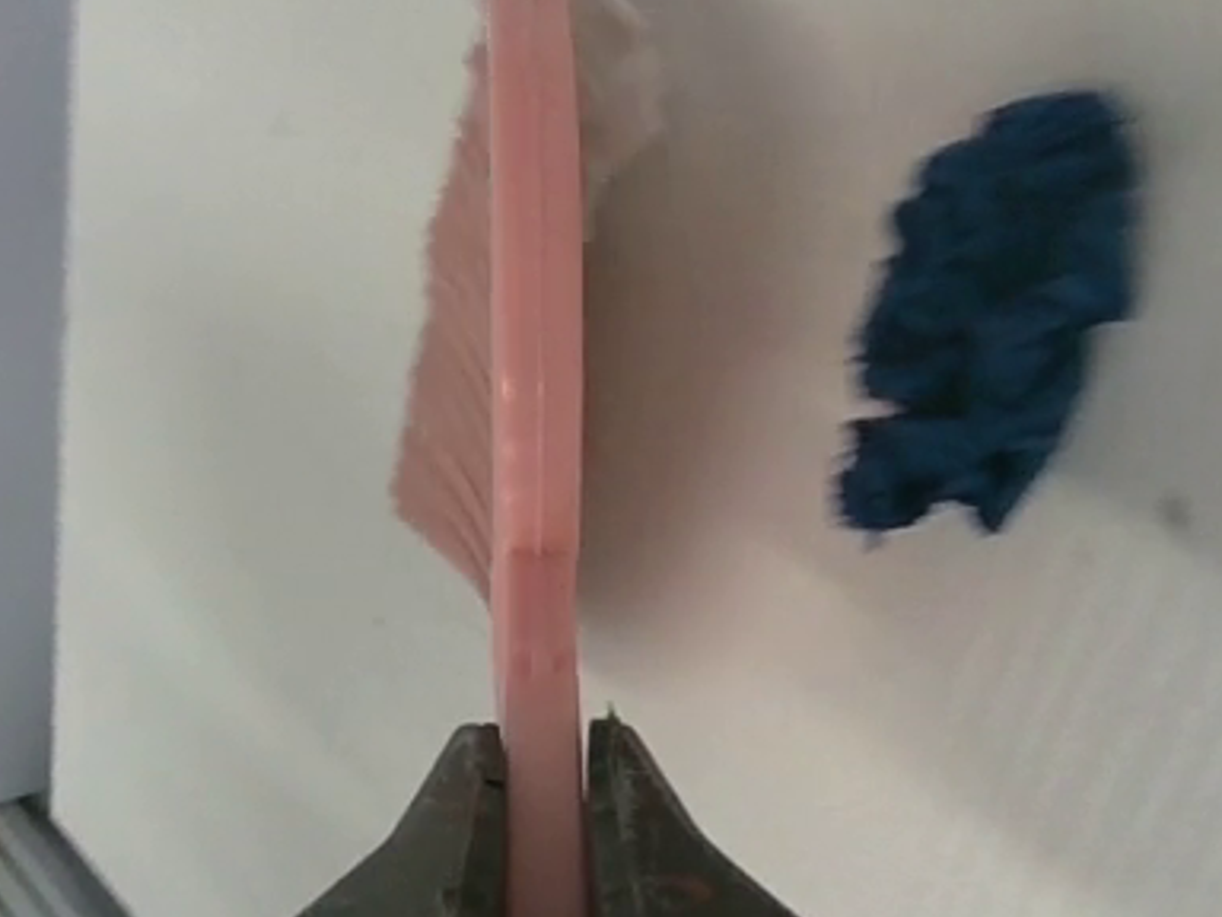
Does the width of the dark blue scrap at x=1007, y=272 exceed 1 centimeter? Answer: yes
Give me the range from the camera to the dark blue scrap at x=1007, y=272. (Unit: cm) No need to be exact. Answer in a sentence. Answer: Along the camera's viewing axis, the dark blue scrap at x=1007, y=272 is 17 centimeters out.
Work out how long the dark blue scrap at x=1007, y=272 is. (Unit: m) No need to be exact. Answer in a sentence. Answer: The true length of the dark blue scrap at x=1007, y=272, not its pixel size, is 0.05 meters.
